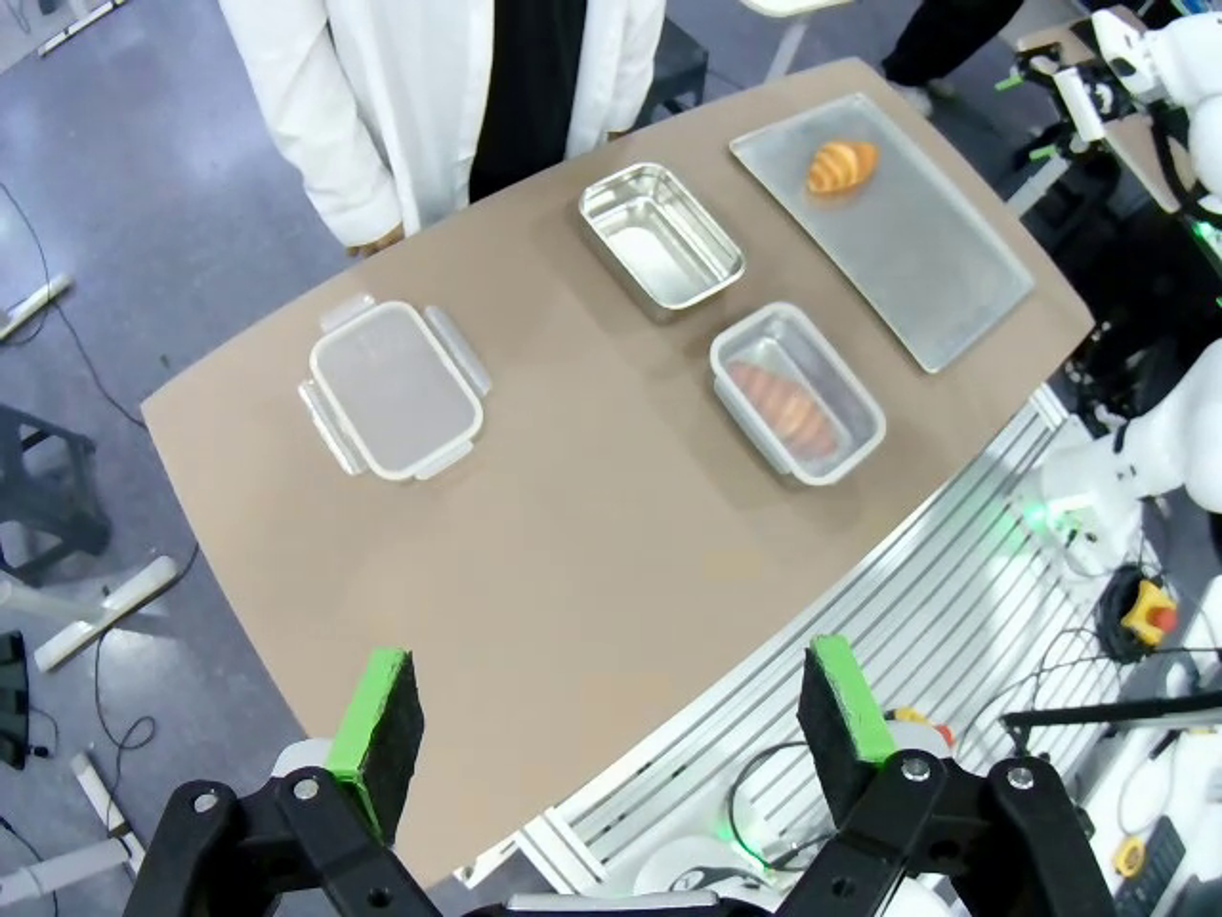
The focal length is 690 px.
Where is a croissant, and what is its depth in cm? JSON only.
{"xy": [842, 163], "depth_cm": 83.7}
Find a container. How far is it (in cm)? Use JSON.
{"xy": [655, 234], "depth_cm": 80.4}
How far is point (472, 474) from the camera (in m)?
0.686
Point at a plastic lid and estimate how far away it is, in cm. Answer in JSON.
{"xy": [405, 405], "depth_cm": 69.3}
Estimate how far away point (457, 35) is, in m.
0.552
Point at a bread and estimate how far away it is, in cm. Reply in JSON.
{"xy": [783, 402], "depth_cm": 74.7}
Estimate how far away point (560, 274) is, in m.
0.767
